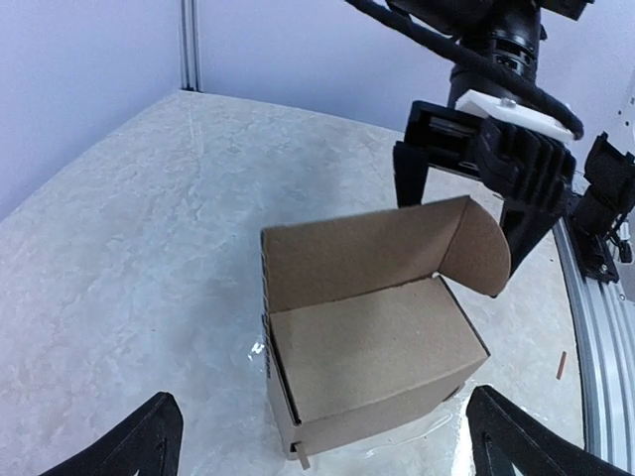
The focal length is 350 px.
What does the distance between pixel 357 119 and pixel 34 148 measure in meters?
0.567

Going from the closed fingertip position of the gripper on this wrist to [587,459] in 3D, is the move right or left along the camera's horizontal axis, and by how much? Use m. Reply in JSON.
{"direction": "right", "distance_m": 0.055}

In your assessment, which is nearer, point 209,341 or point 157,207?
point 209,341

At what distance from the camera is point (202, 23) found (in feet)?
1.981

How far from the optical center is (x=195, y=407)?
0.748ft

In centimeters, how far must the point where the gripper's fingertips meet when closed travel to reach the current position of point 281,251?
7.1

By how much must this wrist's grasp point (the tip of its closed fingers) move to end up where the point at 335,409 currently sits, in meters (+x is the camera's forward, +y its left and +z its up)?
(0.048, -0.006, -0.024)

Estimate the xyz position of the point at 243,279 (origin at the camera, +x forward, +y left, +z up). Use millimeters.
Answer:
(319, 70, -37)

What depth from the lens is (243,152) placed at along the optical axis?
47.7 centimetres

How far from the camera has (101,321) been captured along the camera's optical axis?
266mm

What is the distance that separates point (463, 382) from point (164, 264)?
28.1 centimetres

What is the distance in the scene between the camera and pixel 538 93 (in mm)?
92

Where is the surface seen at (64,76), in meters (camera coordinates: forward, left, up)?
(0.385, 0.376, 0.240)

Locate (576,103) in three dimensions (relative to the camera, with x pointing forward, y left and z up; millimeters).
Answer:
(485, -472, 247)

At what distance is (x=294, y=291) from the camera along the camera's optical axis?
0.166 m

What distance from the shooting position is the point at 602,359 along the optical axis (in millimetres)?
273

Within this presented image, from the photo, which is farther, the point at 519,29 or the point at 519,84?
the point at 519,29

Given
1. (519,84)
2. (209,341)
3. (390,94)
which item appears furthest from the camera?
(390,94)

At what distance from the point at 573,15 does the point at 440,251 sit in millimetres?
197

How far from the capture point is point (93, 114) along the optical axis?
0.472 metres

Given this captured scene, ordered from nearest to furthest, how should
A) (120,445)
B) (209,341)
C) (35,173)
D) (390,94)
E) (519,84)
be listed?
(120,445) → (519,84) → (209,341) → (35,173) → (390,94)

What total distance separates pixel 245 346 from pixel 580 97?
2.190 ft

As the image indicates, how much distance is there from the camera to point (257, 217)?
38.1 centimetres

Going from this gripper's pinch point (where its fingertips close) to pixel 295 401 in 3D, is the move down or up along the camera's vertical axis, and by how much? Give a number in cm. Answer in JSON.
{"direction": "down", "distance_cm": 2.1}

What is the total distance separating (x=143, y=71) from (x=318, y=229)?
603mm

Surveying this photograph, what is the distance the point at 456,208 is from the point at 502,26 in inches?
4.76
